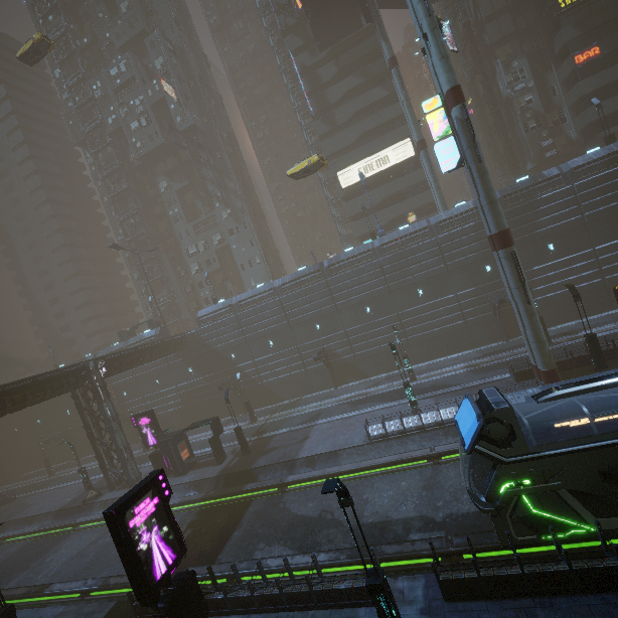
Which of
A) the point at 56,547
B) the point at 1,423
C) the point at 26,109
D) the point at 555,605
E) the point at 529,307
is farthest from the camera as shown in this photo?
the point at 26,109

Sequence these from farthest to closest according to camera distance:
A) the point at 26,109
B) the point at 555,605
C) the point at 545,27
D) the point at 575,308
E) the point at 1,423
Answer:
1. the point at 26,109
2. the point at 1,423
3. the point at 545,27
4. the point at 575,308
5. the point at 555,605

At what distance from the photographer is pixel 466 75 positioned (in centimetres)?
4463

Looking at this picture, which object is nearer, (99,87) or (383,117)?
(383,117)

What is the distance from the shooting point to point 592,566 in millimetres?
8573

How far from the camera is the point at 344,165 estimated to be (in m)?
45.0

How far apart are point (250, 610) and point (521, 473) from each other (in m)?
10.9

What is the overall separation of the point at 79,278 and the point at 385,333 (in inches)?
2406

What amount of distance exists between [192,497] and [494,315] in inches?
1207

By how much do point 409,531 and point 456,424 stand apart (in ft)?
19.8

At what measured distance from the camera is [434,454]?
18207mm

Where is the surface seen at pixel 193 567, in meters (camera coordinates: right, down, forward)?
(-5.81, 13.02, 16.08)

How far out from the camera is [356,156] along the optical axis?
44.4 meters

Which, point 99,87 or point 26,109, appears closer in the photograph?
point 99,87

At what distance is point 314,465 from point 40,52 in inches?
2065

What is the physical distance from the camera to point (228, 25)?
74.9 m

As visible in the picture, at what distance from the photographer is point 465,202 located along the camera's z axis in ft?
108

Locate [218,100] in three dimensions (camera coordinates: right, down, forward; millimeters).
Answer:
(-16385, -37974, 59407)

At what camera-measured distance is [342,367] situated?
36.5m

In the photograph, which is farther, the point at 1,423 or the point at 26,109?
the point at 26,109

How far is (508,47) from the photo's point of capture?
38.1 m

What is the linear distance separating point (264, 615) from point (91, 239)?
7727 centimetres

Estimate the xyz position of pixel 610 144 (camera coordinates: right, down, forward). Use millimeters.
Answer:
(26663, -14537, 28471)
